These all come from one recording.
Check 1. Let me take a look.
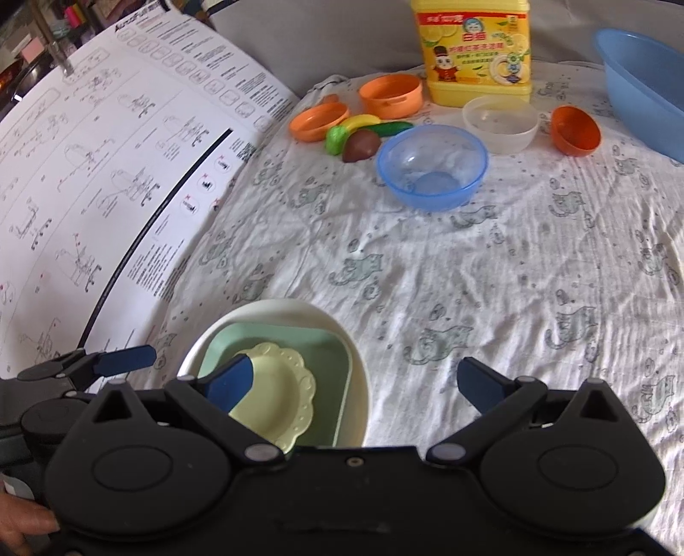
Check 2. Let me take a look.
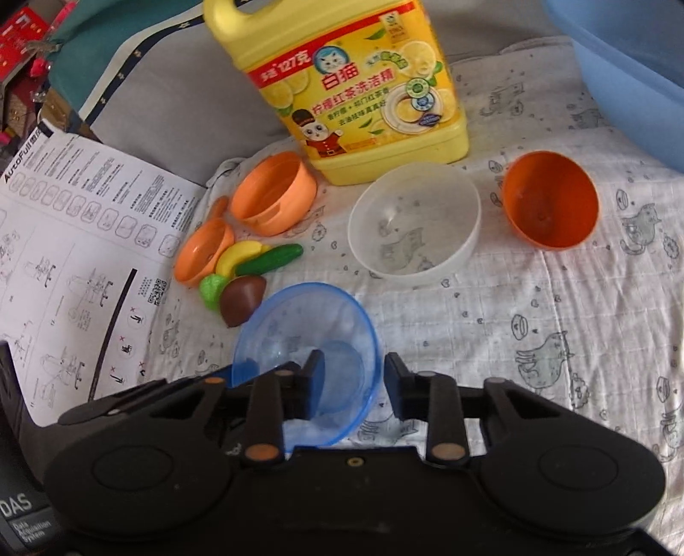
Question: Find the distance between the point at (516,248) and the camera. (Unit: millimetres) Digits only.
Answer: 192

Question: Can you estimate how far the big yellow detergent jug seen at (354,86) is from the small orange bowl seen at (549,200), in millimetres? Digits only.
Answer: 156

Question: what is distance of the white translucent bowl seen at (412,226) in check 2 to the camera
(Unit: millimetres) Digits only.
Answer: 238

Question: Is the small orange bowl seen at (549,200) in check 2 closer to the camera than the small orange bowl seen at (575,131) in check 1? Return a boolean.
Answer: True

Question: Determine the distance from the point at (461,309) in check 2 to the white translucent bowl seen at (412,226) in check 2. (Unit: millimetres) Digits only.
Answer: 78

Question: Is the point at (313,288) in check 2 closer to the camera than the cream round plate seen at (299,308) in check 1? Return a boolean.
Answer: True

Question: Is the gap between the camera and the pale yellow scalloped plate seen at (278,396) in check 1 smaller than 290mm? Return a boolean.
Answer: True

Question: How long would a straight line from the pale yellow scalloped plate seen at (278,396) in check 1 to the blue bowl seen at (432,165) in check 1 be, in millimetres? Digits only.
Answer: 277

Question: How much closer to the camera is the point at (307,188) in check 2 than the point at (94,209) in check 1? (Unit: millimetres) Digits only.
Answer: 46

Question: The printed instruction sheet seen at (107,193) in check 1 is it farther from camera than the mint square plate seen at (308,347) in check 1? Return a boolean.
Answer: True

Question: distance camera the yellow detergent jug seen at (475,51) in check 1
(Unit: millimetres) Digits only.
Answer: 295

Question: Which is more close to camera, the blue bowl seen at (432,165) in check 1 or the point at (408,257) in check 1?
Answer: point at (408,257) in check 1

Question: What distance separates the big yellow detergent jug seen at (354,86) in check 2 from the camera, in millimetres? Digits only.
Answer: 196

